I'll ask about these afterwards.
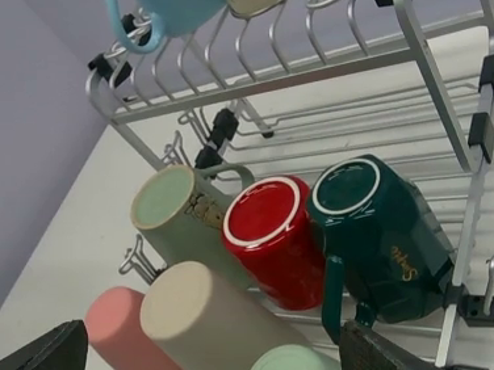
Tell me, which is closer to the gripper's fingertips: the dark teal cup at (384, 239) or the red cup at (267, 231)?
dark teal cup
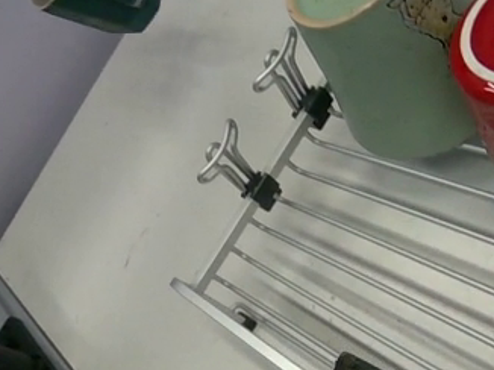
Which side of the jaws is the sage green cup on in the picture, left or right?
right
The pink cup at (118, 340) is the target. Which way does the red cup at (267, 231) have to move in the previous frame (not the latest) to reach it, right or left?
left
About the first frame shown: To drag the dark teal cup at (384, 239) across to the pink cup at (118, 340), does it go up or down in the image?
down
